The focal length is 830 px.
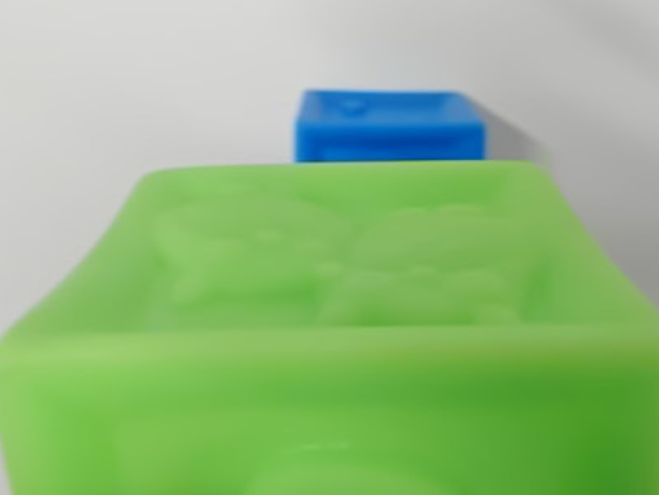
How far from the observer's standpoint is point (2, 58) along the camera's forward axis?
0.27m

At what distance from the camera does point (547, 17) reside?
0.858 feet

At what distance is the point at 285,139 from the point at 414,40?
5.4 centimetres

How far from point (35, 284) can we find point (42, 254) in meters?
0.01

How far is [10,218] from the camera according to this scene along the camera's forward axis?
0.29 meters

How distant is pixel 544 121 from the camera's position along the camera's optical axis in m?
0.27

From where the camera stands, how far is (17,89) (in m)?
0.28

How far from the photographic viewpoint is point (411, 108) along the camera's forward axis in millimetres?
256

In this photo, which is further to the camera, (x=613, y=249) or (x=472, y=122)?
(x=613, y=249)

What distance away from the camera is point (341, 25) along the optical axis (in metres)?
0.27

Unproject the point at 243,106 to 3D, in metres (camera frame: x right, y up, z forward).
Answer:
(-0.029, 0.047, 0.275)

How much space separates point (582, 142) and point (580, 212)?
0.080 feet

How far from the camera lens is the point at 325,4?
0.862 feet

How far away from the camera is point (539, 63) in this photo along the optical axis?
0.875ft

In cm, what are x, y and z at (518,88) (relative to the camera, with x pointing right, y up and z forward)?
(6.2, 5.2, 27.0)

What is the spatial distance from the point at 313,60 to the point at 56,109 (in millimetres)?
86

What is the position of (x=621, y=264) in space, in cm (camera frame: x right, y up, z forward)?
(10.2, -0.6, 28.8)

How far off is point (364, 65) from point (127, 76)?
78 millimetres

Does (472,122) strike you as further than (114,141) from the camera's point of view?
No
